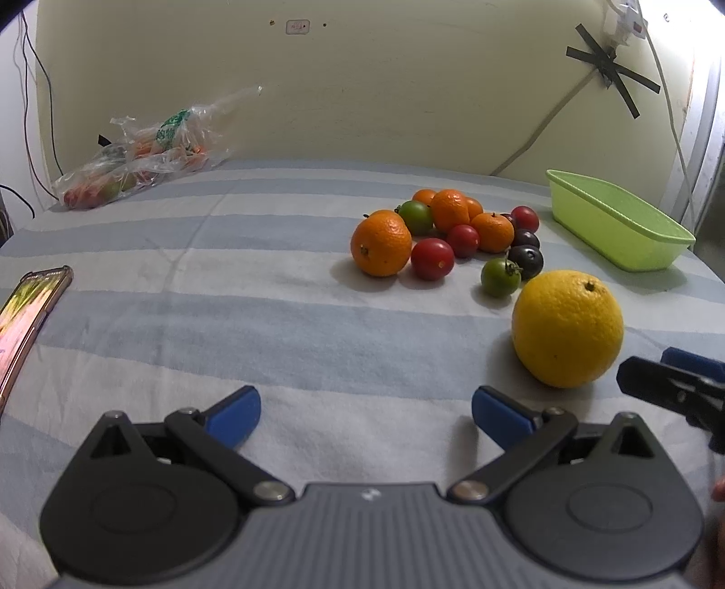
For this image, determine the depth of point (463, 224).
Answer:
10.2 in.
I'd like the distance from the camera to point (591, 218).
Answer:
11.2 in.
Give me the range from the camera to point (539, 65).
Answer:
14.5 in.
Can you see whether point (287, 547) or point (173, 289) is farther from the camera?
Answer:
Point (173, 289).
